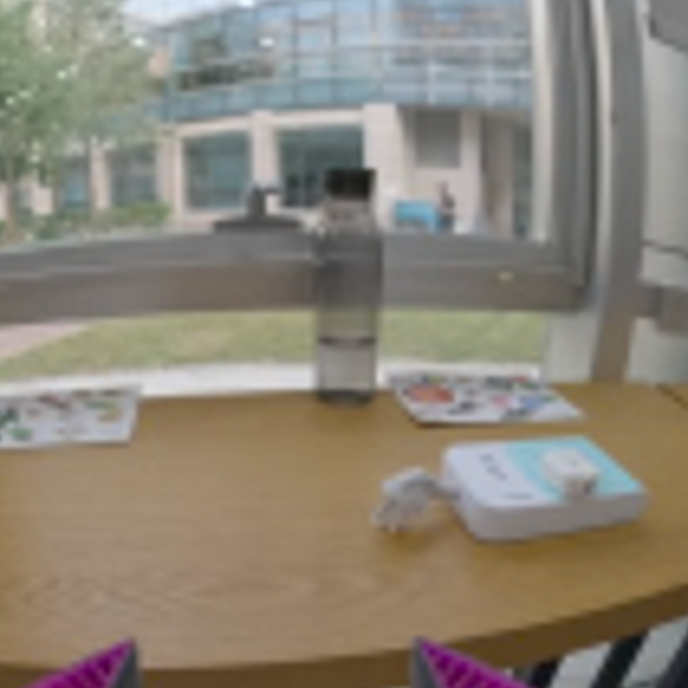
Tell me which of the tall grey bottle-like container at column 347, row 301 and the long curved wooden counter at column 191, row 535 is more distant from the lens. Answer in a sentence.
Out of the tall grey bottle-like container at column 347, row 301 and the long curved wooden counter at column 191, row 535, the one further from the camera is the tall grey bottle-like container.

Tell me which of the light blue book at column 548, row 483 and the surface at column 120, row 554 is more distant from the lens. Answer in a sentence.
Out of the light blue book at column 548, row 483 and the surface at column 120, row 554, the one further from the camera is the light blue book at column 548, row 483.

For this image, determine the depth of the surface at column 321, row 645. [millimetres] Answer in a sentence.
The z-distance from the camera to the surface at column 321, row 645 is 281 mm.

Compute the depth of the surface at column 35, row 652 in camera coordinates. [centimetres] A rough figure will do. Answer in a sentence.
Looking through the camera, the surface at column 35, row 652 is about 25 cm away.

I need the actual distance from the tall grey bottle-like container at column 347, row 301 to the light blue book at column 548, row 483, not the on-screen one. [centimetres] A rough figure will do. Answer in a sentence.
A string stretched from the tall grey bottle-like container at column 347, row 301 to the light blue book at column 548, row 483 would measure 28 cm.

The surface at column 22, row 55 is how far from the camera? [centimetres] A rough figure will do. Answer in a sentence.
The distance between the lens and the surface at column 22, row 55 is 59 cm.

